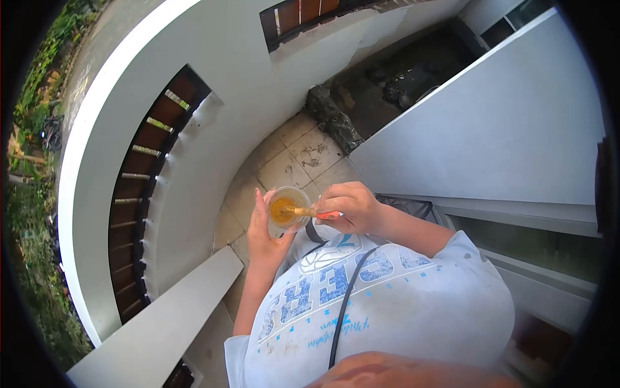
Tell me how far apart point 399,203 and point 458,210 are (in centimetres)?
44.5

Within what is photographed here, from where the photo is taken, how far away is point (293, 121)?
62.39 inches

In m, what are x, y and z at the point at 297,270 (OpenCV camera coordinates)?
(-0.019, 0.151, 0.343)

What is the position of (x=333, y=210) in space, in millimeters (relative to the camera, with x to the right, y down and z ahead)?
(34, 30, 269)

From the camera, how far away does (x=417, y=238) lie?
341 millimetres

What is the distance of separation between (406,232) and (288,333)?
26.9cm

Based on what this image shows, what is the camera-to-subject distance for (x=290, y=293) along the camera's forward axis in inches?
11.19

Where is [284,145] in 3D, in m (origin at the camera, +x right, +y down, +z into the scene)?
(-0.188, -0.340, 1.551)

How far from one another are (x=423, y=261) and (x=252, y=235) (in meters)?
0.282

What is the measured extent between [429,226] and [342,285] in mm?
236

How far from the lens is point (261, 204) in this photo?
33.5cm

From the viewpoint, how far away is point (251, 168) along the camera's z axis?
60.17 inches

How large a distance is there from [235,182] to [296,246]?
1255 mm

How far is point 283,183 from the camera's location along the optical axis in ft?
4.956

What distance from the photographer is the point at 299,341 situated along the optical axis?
0.594 ft

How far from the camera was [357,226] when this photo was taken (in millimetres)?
313

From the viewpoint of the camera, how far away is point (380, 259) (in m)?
0.258

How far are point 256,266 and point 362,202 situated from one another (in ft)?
0.748
